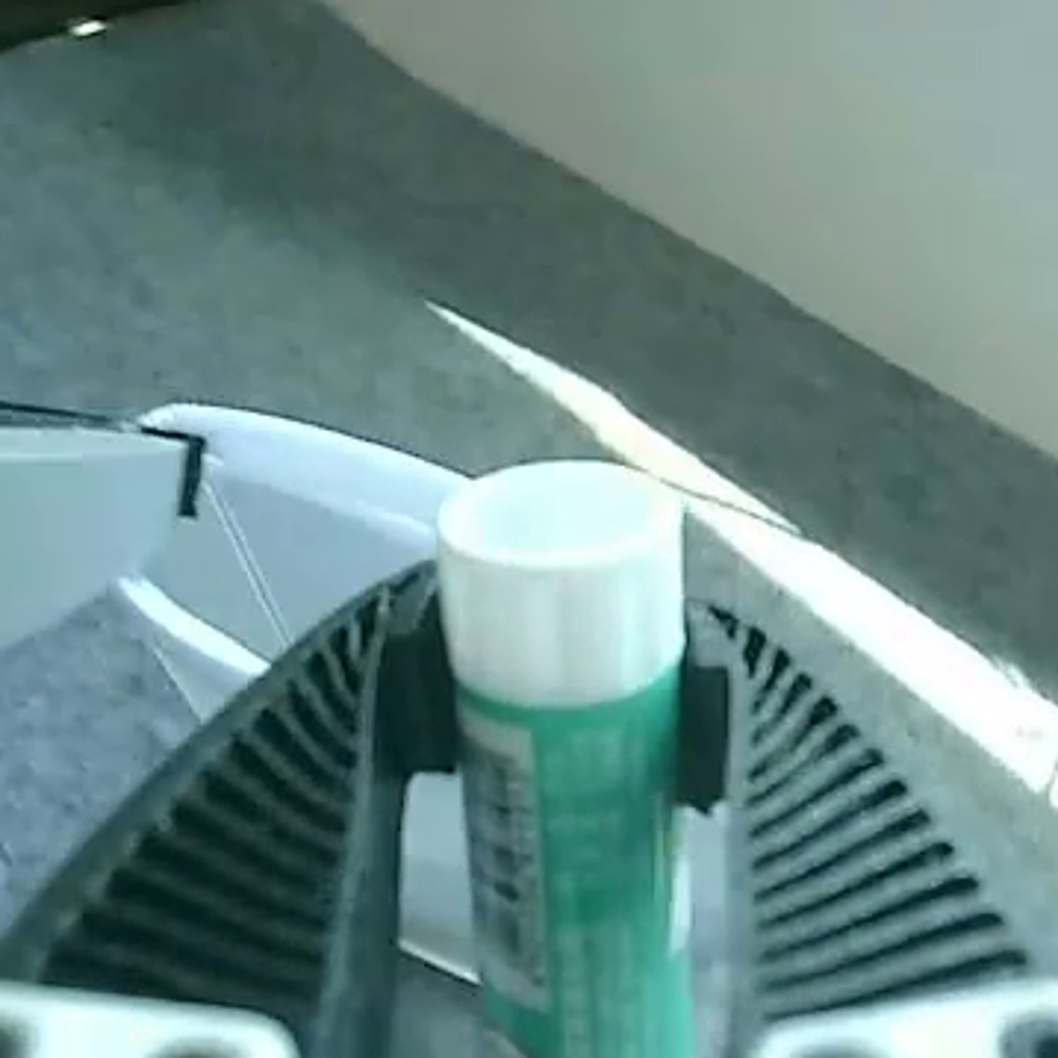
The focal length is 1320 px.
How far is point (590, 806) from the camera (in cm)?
11.2
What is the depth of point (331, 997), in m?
0.079
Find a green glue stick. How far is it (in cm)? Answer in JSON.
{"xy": [558, 552], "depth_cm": 10.6}
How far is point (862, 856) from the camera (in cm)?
9.1
